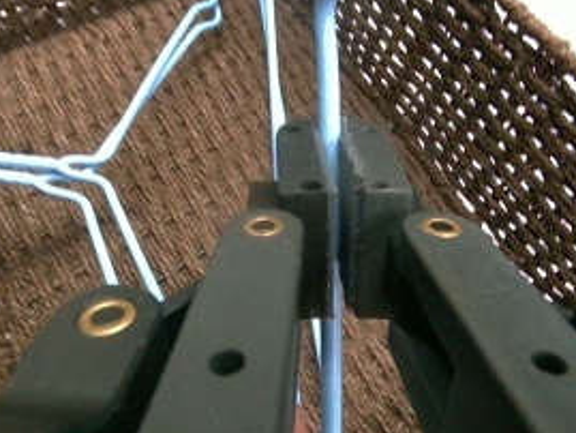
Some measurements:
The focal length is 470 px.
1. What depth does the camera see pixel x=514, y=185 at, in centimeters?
about 23.6 centimeters
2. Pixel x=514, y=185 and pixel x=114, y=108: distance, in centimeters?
about 22.8 centimeters
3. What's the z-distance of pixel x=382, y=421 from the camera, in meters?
about 0.222 meters
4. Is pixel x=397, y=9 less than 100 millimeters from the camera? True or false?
false
